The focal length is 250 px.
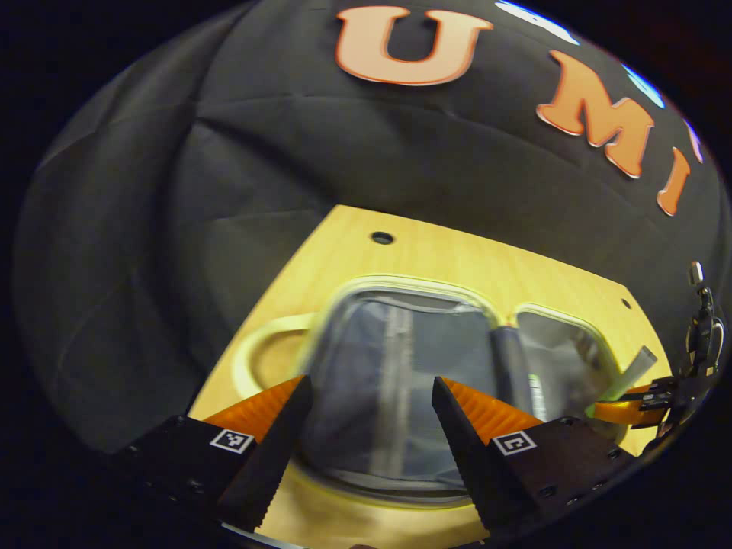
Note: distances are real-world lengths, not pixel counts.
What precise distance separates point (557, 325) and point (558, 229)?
41.2 cm

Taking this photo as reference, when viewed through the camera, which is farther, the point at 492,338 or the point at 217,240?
the point at 217,240

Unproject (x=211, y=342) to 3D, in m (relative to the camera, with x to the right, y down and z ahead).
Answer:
(-0.543, 0.266, 0.700)

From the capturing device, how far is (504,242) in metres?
0.646

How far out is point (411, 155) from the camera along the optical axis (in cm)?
51.4

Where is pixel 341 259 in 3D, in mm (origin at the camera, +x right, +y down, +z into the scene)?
(-45, -32, 455)

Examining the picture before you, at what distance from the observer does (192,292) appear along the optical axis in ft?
2.045

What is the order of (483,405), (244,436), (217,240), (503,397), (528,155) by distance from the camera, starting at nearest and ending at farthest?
(244,436), (483,405), (503,397), (528,155), (217,240)

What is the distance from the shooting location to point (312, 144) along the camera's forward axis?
1.709 feet

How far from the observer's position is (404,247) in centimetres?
53.6

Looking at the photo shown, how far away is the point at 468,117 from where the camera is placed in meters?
0.405

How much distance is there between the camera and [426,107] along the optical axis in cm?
41.2

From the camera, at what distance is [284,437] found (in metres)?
0.082

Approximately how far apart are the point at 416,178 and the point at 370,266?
0.298m

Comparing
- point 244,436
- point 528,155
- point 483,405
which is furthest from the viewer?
point 528,155

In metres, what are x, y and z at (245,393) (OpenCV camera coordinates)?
(-0.126, 0.139, 0.204)

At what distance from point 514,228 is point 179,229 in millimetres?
961

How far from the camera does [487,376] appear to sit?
0.256 metres

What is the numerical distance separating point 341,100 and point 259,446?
0.645 meters

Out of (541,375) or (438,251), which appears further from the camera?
(438,251)

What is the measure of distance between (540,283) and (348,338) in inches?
21.40

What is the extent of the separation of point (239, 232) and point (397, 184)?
450mm

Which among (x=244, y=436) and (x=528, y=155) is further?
(x=528, y=155)
